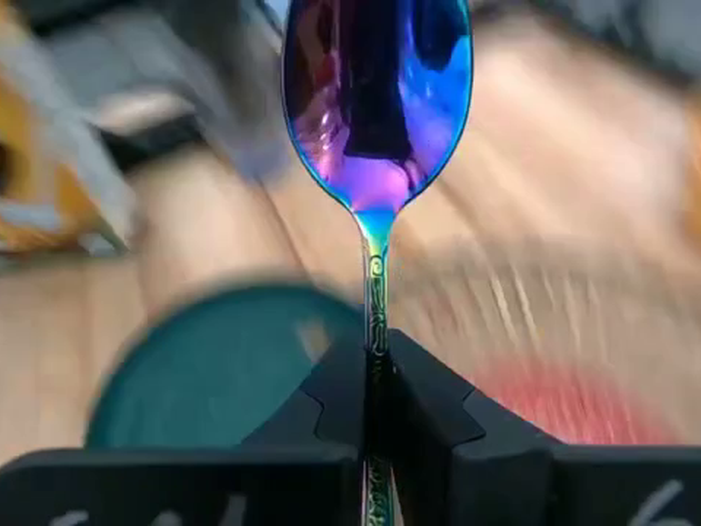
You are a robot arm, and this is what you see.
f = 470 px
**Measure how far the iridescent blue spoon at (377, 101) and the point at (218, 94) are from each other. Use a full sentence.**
The segment joining the iridescent blue spoon at (377, 101) and the point at (218, 94) has a length of 0.357 meters.

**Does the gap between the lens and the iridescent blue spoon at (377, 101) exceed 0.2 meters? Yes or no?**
no

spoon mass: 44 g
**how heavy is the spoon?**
44 g

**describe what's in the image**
A black gripper holds a shiny rainbow-coloured spoon upright over a blurry wooden surface with a round green item and something clear with red in it.

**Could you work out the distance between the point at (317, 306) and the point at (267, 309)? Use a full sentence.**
The actual distance between the point at (317, 306) and the point at (267, 309) is close to 0.039 meters.

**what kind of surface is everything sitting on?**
It looks like a light brown wooden surface.

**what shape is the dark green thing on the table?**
round, like a disc

